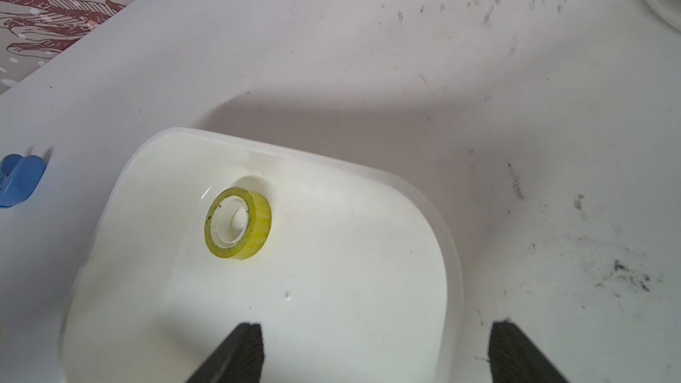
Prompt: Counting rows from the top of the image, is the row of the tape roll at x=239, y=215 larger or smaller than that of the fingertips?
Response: smaller

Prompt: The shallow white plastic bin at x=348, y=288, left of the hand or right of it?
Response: left

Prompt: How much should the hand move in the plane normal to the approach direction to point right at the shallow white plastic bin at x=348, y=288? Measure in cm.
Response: 1.6 cm to the left and 9.0 cm down

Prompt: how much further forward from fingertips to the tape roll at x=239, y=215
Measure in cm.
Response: 15.6 cm

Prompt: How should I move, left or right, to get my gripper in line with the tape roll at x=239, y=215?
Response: left

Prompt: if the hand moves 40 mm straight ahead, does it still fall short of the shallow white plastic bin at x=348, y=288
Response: yep

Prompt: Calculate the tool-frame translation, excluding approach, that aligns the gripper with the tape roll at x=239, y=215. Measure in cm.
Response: 10.6 cm to the left and 8.2 cm down

